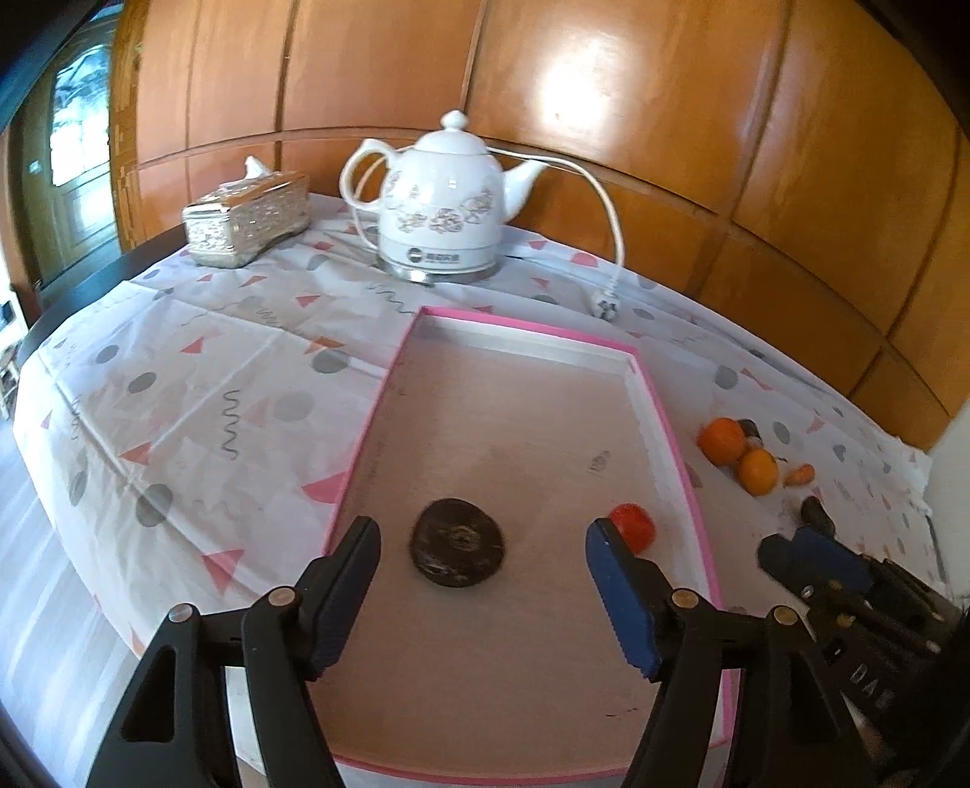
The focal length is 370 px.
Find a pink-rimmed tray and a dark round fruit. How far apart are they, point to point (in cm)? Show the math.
Pink-rimmed tray: pixel (503, 679), depth ≈ 13.6 cm
Dark round fruit: pixel (456, 543), depth ≈ 15.8 cm
Gap across the image ≈ 6.4 cm
Depth gap = 15.8 - 13.6 = 2.2 cm
Distance = √(gap across the image² + depth gap²) = √(6.4² + 2.2²) = 6.8 cm
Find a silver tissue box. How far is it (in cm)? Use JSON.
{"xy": [244, 217], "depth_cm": 34.6}
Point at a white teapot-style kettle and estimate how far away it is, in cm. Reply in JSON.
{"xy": [446, 200], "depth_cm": 32.5}
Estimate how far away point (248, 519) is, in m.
0.167
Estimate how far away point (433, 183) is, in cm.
31.7
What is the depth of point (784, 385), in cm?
39.9
